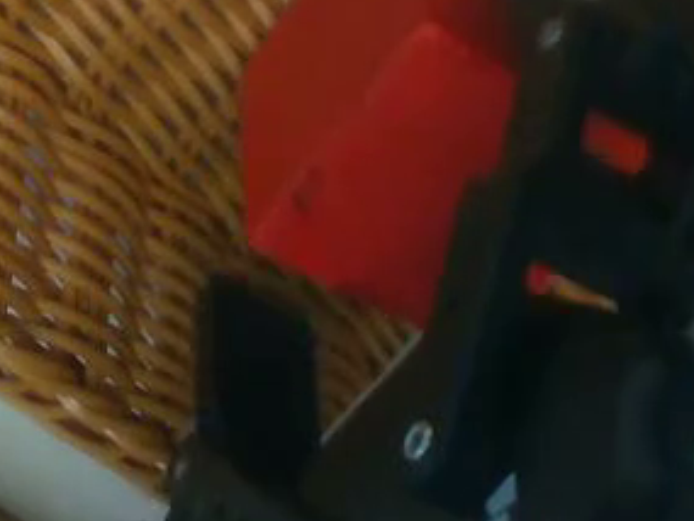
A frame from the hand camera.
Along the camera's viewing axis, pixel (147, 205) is 295mm out.
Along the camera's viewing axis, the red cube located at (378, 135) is 221mm out.
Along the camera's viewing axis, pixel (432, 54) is 215mm out.
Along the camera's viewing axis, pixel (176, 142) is 295mm out.
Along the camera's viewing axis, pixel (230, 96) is 288mm out.
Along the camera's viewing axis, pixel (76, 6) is 272mm out.
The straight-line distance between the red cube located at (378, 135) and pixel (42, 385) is 83mm.
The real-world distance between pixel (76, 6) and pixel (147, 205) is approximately 44mm.
